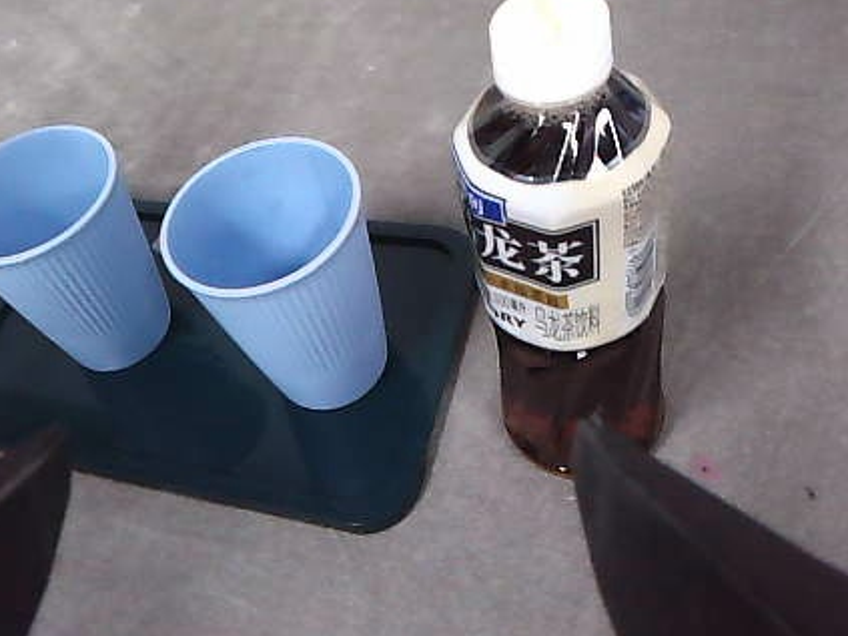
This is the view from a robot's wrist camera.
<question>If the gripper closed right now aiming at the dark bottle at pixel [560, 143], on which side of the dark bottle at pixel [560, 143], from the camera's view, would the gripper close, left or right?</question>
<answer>Left</answer>
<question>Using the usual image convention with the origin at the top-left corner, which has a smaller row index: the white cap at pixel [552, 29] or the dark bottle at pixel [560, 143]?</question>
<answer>The white cap</answer>
